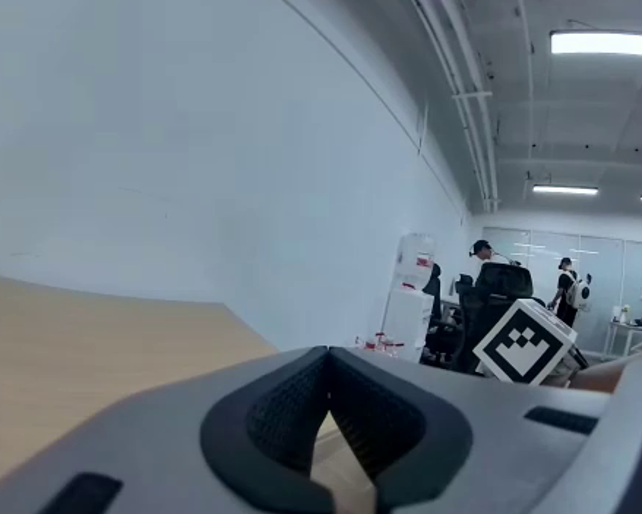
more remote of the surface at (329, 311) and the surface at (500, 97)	surface at (500, 97)
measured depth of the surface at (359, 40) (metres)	1.12
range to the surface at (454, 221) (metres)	3.26
